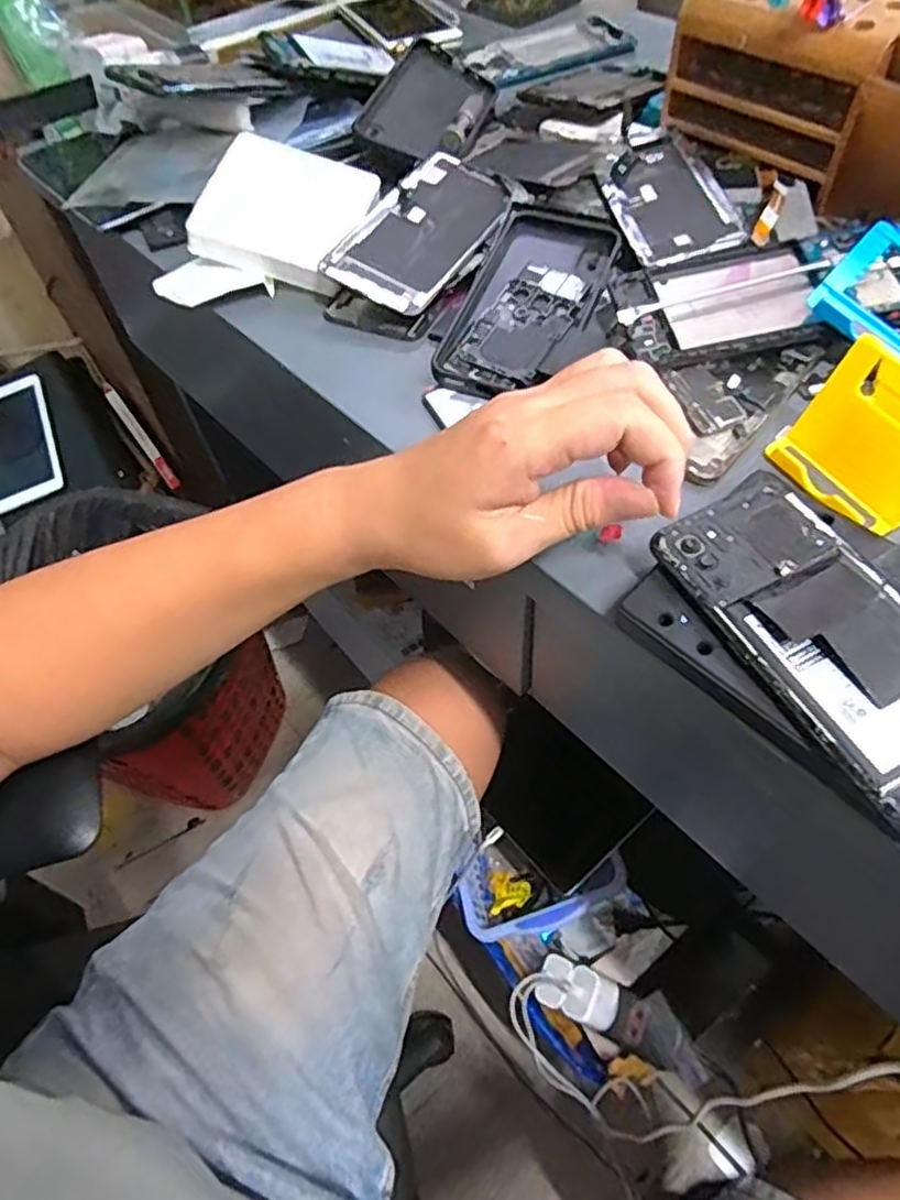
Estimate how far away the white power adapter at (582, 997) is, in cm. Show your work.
Edge pixels: (539, 973), (618, 1012)
Actual size ≈ 8.1 cm
Size in the image = √((618 - 539)² + (1012 - 973)²) = 88 px
Focal length ≈ 700 px
Depth = focal length × actual size / size in the image = 700 × 8.1 / 88 = 64.4 cm
